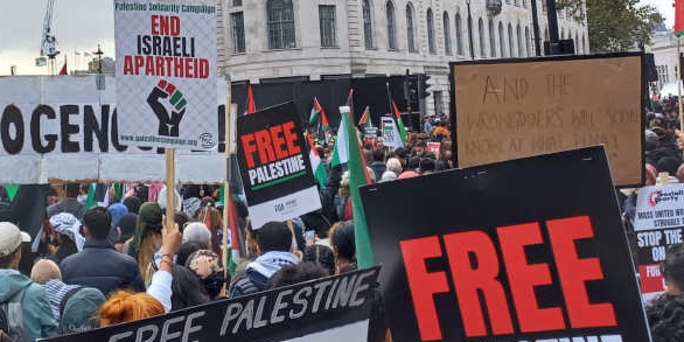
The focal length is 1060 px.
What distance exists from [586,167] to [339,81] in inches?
1963

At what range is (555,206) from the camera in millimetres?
2617

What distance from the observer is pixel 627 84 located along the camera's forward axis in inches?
250

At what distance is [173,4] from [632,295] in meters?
5.53

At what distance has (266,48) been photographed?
5930 cm

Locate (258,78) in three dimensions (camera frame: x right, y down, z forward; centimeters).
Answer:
(-460, -505, 5834)

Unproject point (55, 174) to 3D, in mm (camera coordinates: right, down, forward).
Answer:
(-2244, 22, 8143)

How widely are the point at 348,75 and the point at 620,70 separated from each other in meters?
53.1

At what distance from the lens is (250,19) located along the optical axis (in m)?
59.5

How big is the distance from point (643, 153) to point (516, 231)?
3.91 meters

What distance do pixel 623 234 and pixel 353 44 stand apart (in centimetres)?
5833

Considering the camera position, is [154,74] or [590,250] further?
[154,74]

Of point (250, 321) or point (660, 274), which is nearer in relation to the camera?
point (250, 321)

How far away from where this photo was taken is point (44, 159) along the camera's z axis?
26.6ft

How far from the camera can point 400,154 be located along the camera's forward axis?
1902 cm

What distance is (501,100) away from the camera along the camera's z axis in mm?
6257

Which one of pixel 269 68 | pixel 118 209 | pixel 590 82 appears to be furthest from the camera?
pixel 269 68

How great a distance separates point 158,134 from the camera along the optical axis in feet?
24.2

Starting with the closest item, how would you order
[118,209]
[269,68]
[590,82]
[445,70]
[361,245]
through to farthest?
[361,245]
[590,82]
[118,209]
[269,68]
[445,70]

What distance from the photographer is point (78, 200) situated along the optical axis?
12.3m

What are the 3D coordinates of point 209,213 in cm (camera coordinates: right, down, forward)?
(-152, 48, 1211)

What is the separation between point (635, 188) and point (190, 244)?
3434 millimetres

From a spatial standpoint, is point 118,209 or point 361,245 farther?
point 118,209
